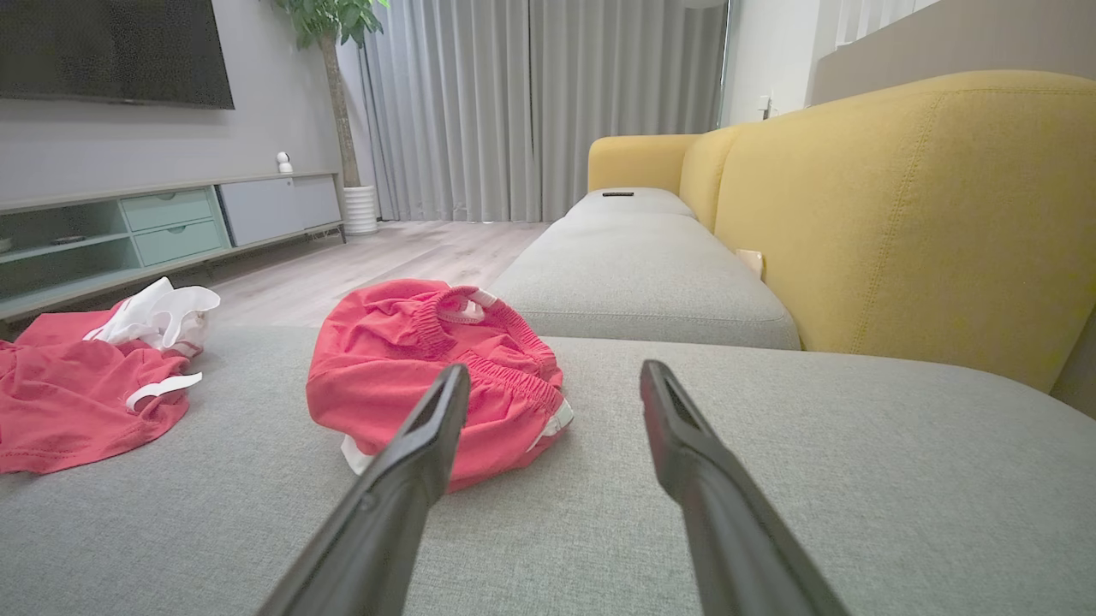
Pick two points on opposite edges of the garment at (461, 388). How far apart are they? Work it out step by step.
Actual size ≈ 17.3 cm
Edge pixels: (312, 359), (570, 410)
Apparent size = √((570 − 312)² + (410 − 359)²) = 263 px
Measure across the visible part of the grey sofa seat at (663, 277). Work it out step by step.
Actual size ≈ 49.4 cm
Edge pixels: (507, 269), (761, 283)
Apparent size = √((761 − 507)² + (283 − 269)²) = 254 px
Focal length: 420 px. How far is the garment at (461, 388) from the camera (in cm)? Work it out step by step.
Depth = focal length × actual size / apparent size = 420 × 17.3 / 263 = 27.6 cm
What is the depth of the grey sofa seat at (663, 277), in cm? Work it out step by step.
Depth = focal length × actual size / apparent size = 420 × 49.4 / 254 = 81.7 cm
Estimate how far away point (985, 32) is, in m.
0.714
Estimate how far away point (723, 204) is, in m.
1.455
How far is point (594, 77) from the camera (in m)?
3.353
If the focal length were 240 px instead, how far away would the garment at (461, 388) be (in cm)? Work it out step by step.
Depth = focal length × actual size / apparent size = 240 × 17.3 / 263 = 15.8 cm
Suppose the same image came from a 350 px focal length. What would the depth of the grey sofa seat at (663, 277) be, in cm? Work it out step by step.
Depth = focal length × actual size / apparent size = 350 × 49.4 / 254 = 68.1 cm
